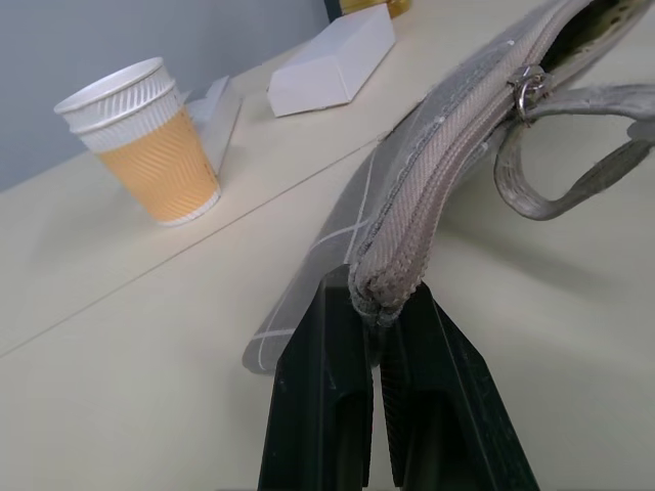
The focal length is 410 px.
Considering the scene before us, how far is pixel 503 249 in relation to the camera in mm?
165

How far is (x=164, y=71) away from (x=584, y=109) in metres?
0.26

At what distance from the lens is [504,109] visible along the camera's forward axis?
0.273 ft

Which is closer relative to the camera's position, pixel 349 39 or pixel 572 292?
pixel 572 292

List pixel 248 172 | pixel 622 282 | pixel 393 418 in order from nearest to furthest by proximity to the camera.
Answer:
pixel 393 418, pixel 622 282, pixel 248 172

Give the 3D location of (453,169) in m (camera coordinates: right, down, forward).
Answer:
(0.023, -0.014, 0.074)

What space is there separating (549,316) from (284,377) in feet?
0.36

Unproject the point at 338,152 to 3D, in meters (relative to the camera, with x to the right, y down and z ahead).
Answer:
(0.008, -0.069, 0.302)

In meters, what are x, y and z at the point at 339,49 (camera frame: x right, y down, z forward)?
(0.011, -0.174, 0.358)

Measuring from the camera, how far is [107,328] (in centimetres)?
22.8

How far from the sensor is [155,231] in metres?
0.31

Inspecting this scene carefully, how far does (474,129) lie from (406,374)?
0.05 meters

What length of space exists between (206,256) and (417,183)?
207 mm

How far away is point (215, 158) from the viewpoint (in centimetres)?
35.3

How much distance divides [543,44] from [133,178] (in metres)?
0.26

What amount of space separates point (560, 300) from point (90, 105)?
26.9cm

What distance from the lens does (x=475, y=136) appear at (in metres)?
0.08

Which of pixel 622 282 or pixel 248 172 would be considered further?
pixel 248 172

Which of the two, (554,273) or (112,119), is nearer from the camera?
(554,273)

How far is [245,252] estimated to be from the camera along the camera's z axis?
0.24m

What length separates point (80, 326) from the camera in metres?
0.24

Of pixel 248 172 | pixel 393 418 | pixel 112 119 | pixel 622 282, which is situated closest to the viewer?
pixel 393 418

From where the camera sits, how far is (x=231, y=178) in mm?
334
